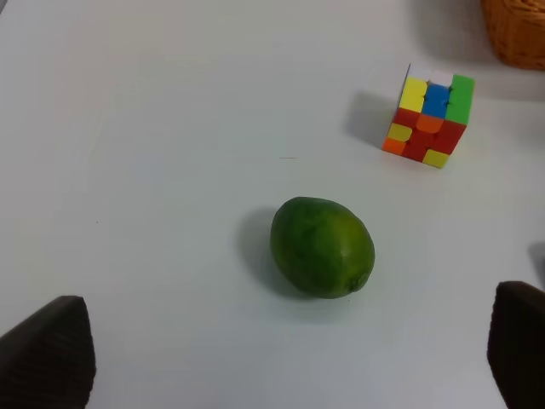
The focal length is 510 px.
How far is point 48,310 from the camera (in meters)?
0.109

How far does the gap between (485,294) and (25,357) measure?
0.232 m

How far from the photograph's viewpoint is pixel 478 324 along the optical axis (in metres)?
0.258

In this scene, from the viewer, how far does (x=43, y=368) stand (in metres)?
0.099

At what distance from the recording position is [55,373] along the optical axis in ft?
0.341

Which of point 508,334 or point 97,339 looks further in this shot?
point 97,339

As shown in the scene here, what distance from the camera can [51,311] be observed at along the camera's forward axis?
10.9cm

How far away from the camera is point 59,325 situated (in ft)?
0.344

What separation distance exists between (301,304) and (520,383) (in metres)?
0.166

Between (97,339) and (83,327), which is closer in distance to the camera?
(83,327)

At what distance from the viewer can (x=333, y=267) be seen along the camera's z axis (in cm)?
23.0

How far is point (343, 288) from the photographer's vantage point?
0.767 ft

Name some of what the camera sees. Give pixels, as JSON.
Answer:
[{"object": "basket", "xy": [514, 33]}, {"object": "table", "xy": [154, 128]}, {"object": "lemon", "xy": [321, 247]}, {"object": "cube", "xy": [428, 119]}]

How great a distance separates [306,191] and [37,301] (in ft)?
0.503

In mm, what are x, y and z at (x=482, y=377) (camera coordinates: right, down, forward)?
(99, 80, 243)

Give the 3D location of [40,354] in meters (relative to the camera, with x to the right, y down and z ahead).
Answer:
(-0.043, 0.028, 0.098)
